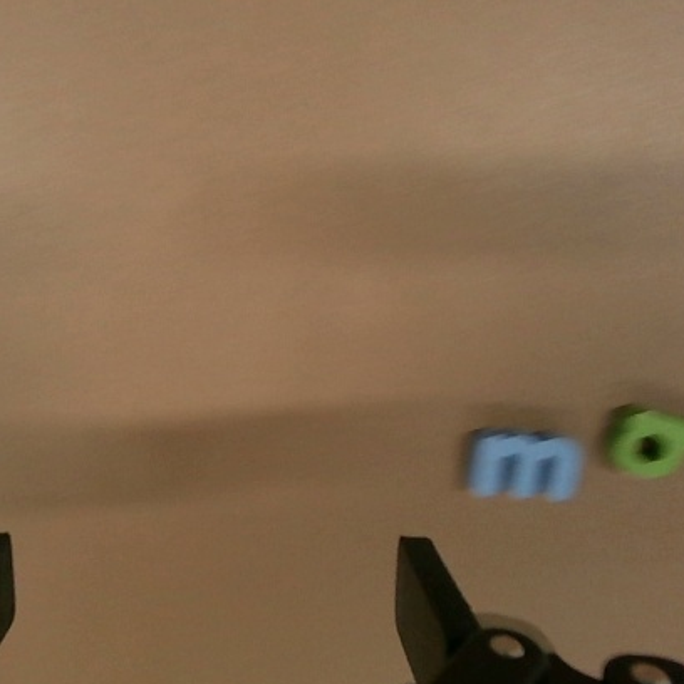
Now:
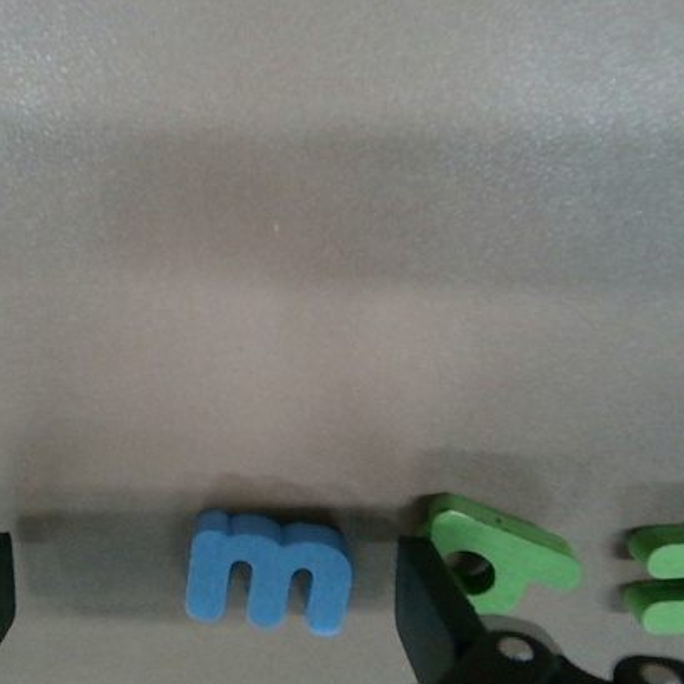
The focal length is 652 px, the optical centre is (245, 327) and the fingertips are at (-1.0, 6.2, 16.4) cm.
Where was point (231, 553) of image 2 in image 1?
[507, 449]
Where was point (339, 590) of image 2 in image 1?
[575, 470]
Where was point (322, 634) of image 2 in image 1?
[562, 499]
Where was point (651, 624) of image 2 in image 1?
out of view
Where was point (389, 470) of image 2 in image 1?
[592, 392]
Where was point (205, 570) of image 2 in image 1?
[486, 462]
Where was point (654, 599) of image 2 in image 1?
out of view
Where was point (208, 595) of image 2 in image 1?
[488, 478]
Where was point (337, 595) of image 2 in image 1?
[573, 473]
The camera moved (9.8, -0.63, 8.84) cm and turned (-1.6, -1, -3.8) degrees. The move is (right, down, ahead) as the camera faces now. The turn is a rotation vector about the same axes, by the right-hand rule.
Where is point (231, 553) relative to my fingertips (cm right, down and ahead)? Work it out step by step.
Match in image 1: (507, 449)
Lens distortion: small
Corrected for the turn = (507, 449) rotated by (1.6, 1, 3.8) degrees = (511, 449)
Parallax in x = 511 − 231 = 280 px
Pixels from centre = 511 − 245 = 266 px
Depth = (focal length × move right − pixels from centre × move ahead) ÷ parallax = (652 × 9.8 − 266 × 8.84) ÷ 280 = (6389.6 − 2351.44) ÷ 280 = 4038.16 ÷ 280 = 14.4 cm
Right of the camera = (x − centre x) × depth ÷ focal length = (231 − 245) × 14.4 ÷ 652 = -0.3 cm
Down from the camera = (y − centre y) × depth ÷ focal length = (553 − 327) × 14.4 ÷ 652 = 5.0 cm
From the fingertips = (right, down, depth) − fingertips = (-0.3, 5.0, 14.4) − (-1.0, 6.2, 16.4) = (0.7, -1.2, -2.0) cm
Between the fingers? maybe
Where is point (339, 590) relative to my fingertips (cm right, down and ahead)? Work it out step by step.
Match in image 1: (575, 470)
Lens distortion: small
Corrected for the turn = (575, 470) rotated by (1.6, 1, 3.8) degrees = (578, 474)
Parallax in x = 578 − 339 = 239 px
Pixels from centre = 578 − 245 = 333 px
Depth = (focal length × move right − pixels from centre × move ahead) ÷ parallax = (652 × 9.8 − 333 × 8.84) ÷ 239 = (6389.6 − 2943.72) ÷ 239 = 3445.88 ÷ 239 = 14.4 cm
Right of the camera = (x − centre x) × depth ÷ focal length = (339 − 245) × 14.4 ÷ 652 = 2.1 cm
Down from the camera = (y − centre y) × depth ÷ focal length = (590 − 327) × 14.4 ÷ 652 = 5.8 cm
From the fingertips = (right, down, depth) − fingertips = (2.1, 5.8, 14.4) − (-1.0, 6.2, 16.4) = (3.1, -0.4, -2.0) cm
Between the fingers? maybe
